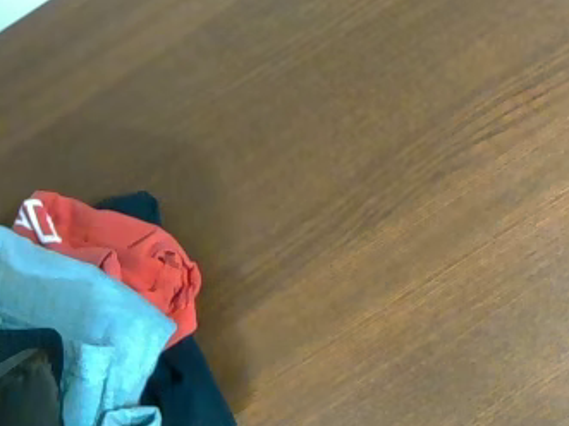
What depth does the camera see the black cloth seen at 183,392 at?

Maybe 39.2 centimeters.

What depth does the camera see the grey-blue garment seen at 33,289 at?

Maybe 35.6 centimeters.

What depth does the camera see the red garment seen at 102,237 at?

Maybe 43.7 centimeters.

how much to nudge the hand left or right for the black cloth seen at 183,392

10.4 centimeters left to line up with the black cloth seen at 183,392.

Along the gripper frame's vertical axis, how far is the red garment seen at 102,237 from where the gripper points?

For the arm to point straight at the red garment seen at 102,237, its up/down shift in the gripper's frame is 16.1 centimeters down.

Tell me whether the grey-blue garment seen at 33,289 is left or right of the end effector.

left

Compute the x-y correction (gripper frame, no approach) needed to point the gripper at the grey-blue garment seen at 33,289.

To line the gripper up with the grey-blue garment seen at 33,289 in its own frame, it should move 19.1 centimeters left and 14.8 centimeters down.

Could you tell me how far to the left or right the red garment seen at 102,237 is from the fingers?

Should be 18.0 centimeters left.

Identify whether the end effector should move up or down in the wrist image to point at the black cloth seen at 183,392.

The gripper should go down.

